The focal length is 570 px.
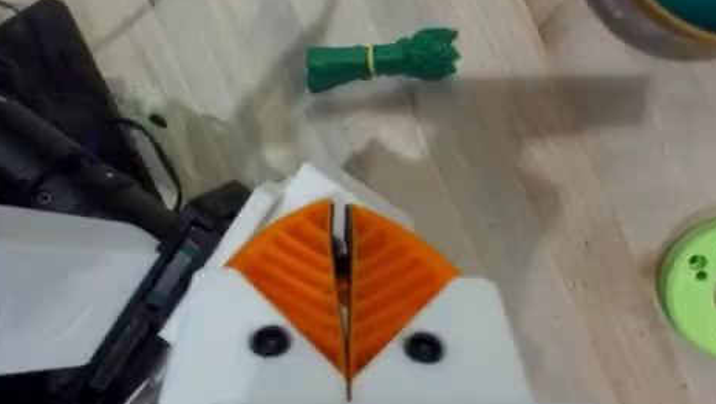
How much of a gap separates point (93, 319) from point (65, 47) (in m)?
0.276

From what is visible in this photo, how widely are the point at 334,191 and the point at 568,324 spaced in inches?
9.75

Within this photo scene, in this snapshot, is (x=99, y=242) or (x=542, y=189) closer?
(x=99, y=242)

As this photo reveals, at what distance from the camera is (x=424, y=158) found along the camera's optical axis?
38.5 centimetres

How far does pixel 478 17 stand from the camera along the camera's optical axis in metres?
0.365

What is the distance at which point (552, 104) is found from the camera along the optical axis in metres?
0.368

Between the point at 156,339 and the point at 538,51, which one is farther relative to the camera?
the point at 538,51

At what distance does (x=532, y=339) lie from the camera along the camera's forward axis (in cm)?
39.7

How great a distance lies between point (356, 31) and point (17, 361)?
278mm

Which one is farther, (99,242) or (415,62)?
(415,62)

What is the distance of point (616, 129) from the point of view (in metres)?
0.365

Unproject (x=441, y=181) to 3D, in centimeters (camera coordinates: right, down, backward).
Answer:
(5.6, -1.4, -38.7)

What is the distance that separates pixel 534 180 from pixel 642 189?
0.067 metres

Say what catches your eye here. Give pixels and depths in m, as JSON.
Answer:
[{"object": "vegetable", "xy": [382, 58], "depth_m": 0.353}]

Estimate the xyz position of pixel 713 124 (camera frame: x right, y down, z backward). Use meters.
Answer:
(0.219, -0.048, -0.357)

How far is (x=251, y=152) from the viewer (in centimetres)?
40.2

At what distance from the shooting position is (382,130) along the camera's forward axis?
386 mm

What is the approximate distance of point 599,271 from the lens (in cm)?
38.2
